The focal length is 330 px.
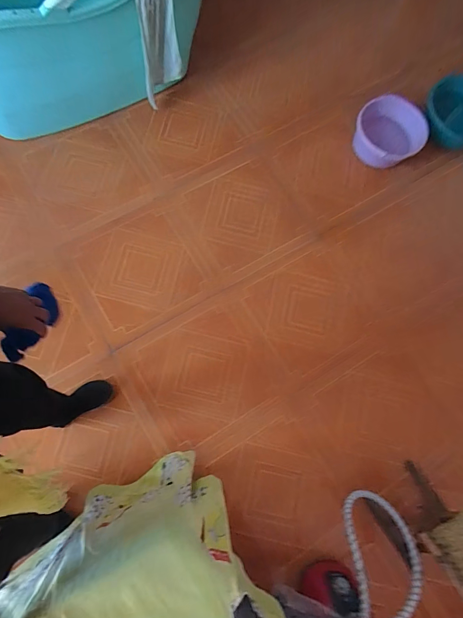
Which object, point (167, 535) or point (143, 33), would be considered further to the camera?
point (143, 33)

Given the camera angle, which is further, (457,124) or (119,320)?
(457,124)

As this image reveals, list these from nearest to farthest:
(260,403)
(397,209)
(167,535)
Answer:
(167,535) < (260,403) < (397,209)

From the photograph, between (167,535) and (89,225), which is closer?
(167,535)

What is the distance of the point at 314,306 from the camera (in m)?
1.339

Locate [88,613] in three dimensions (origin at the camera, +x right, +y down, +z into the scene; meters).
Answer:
(-0.242, 0.514, 0.502)

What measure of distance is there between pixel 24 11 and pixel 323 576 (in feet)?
6.581

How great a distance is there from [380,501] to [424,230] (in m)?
1.102

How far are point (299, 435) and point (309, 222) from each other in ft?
2.804

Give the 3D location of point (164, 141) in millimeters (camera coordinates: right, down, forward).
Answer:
(-298, -718, 1435)

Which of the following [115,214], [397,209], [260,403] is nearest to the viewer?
[260,403]

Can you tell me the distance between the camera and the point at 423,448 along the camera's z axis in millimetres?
1240

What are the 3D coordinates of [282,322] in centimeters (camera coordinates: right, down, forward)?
(19.1, 5.8, 130.3)

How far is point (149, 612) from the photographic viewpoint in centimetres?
51.2

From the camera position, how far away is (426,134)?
1404mm

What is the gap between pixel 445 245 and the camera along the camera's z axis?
1.515 meters

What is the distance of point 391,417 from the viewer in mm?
1261

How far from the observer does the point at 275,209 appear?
4.708 feet

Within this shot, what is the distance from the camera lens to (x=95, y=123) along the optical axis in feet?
4.626

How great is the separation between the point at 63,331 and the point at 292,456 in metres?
0.957

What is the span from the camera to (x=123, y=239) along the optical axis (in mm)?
1311

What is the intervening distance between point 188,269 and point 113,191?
1.736ft

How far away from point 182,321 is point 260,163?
2.549 feet
